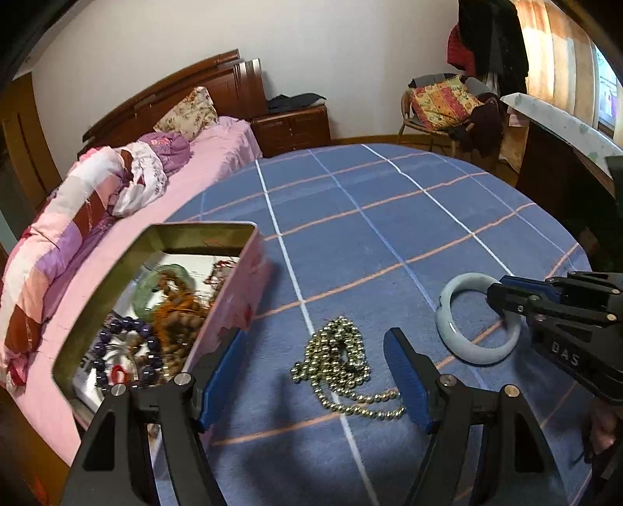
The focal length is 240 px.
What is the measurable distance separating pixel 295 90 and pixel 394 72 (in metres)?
0.856

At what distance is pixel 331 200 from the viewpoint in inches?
10.54

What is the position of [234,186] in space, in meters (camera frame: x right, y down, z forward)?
(-0.116, -0.120, 0.321)

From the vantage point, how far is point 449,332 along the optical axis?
13.5cm

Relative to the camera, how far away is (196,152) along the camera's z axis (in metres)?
1.105

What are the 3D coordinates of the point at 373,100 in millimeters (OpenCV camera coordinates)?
(509, -1427, 1620)

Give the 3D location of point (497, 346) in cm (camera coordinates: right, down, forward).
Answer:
(13.0, 5.6, 12.7)

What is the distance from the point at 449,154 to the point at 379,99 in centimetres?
99.6

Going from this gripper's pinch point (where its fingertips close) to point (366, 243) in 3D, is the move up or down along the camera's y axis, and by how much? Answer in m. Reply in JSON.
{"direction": "up", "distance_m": 0.058}

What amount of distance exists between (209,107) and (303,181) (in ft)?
5.120

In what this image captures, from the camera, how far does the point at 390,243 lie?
213 mm

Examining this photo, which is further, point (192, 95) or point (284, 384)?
point (192, 95)

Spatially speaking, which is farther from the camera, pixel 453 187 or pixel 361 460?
pixel 453 187

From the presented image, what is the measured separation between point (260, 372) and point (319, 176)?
254 mm

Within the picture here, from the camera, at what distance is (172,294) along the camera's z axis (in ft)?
0.482

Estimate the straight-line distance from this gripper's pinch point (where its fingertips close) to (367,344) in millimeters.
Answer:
45

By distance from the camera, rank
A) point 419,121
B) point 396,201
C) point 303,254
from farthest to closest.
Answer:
point 419,121 > point 396,201 > point 303,254

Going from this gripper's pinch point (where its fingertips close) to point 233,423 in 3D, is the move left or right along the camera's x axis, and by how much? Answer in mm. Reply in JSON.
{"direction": "left", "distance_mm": 51}

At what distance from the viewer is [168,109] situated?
4.160ft

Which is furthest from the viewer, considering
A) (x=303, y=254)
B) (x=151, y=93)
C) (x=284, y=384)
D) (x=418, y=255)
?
(x=151, y=93)

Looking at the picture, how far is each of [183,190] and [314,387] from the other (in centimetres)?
86.2

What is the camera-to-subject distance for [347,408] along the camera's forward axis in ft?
0.408

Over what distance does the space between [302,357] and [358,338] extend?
40 mm

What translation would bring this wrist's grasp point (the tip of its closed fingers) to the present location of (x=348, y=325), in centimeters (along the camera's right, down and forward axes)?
(2.3, 0.3, 2.7)

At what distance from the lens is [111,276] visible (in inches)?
6.71

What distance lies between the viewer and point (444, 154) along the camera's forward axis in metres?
1.159

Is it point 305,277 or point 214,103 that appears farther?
point 214,103
